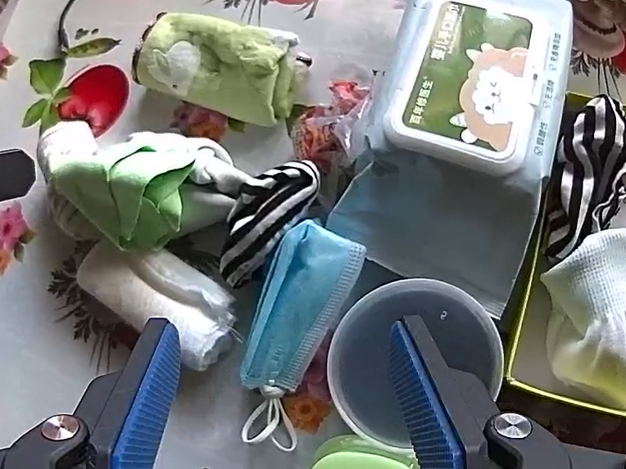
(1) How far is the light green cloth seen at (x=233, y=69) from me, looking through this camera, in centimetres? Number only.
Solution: 29.5
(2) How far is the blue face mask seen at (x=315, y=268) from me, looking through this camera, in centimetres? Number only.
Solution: 22.0
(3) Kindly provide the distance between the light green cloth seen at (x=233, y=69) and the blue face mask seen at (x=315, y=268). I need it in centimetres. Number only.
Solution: 13.9
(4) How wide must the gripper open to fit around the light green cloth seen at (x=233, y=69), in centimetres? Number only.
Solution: 5.6
